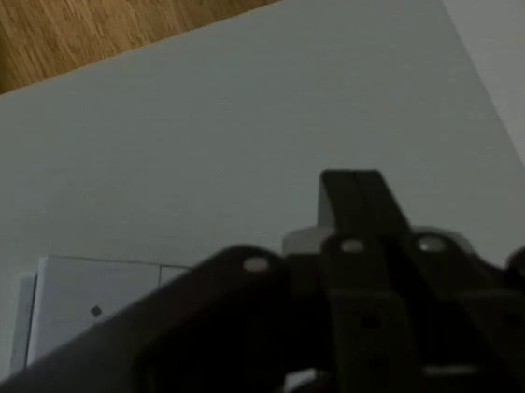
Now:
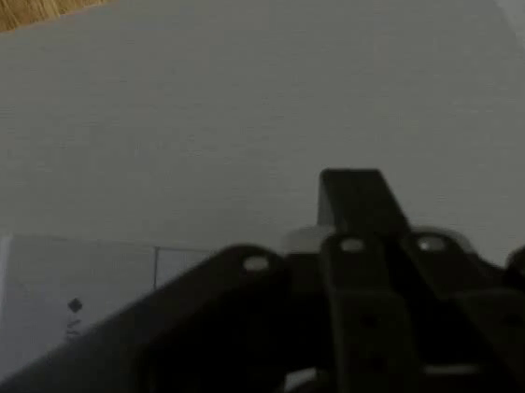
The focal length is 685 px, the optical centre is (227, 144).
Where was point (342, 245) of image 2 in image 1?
on the gripper
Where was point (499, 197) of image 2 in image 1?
[451, 217]
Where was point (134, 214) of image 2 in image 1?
[146, 231]
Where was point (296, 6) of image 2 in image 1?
[286, 53]
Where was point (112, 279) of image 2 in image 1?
[128, 285]
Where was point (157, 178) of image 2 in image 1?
[165, 202]
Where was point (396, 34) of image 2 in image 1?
[371, 76]
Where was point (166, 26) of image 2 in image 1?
[175, 73]
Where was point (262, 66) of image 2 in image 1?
[254, 106]
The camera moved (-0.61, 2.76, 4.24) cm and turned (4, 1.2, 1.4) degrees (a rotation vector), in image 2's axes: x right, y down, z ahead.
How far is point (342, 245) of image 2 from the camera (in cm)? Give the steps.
Same point in image 1: it moves with the camera, so can't triangulate
Depth by eye: about 12.8 cm
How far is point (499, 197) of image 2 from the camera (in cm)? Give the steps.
Same point in image 1: (451, 217)
Lens distortion: small
With the camera's turn undone = (451, 217) rotated by (-4, -1.2, -1.4) degrees = (440, 260)
Shift in y = 260 - 197 = 63 px
Pixels from centre = 260 - 144 = 116 px
Depth = (focal length * move down - pixels from centre * move ahead) / shift = (685 * 2.76 - 116 * 4.24) / 63 = (1890.6 - 491.84) / 63 = 1398.76 / 63 = 22.2 cm
